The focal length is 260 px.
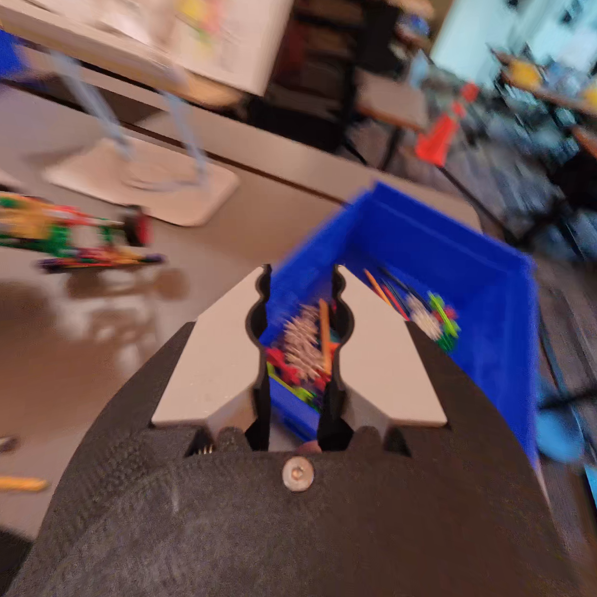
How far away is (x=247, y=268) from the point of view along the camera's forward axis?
345mm

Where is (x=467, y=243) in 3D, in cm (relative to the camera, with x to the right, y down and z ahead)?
(21.3, -6.9, 32.7)

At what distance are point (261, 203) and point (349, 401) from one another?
1.352ft

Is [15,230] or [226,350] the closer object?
[226,350]

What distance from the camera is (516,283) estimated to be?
294mm

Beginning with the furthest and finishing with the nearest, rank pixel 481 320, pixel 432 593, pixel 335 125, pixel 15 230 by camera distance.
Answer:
1. pixel 335 125
2. pixel 481 320
3. pixel 15 230
4. pixel 432 593

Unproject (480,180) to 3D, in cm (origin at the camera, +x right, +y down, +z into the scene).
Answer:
(196.8, -127.5, 279.8)

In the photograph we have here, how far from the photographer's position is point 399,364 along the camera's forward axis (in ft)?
0.25

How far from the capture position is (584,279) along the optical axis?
6.662 feet

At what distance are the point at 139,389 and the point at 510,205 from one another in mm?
3446

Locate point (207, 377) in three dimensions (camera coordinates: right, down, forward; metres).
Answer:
(-0.025, 0.022, 0.073)

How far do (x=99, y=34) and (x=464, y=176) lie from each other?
337.6 cm

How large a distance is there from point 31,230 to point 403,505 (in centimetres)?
23.9

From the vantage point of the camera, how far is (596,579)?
932 mm

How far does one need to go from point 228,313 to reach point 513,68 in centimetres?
451.5

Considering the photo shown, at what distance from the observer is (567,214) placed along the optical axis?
1.98m

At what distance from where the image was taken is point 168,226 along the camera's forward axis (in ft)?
1.19

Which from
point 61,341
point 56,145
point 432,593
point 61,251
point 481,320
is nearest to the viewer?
point 432,593

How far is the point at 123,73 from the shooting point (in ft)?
0.88

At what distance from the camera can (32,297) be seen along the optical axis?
0.881ft

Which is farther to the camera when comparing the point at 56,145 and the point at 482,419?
the point at 56,145

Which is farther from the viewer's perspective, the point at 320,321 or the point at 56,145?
the point at 56,145

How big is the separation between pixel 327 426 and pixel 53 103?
0.72m
